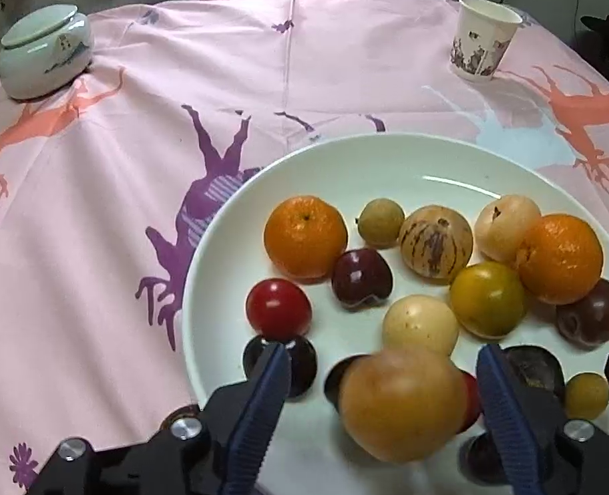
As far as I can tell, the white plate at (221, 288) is 20.6 centimetres from the camera.
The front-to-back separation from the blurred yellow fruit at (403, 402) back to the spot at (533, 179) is 12.6 centimetres.
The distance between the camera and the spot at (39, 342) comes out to 20.7 centimetres.
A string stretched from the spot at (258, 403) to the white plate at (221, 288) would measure 11.8 centimetres.
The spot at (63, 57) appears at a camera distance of 38.0 centimetres.
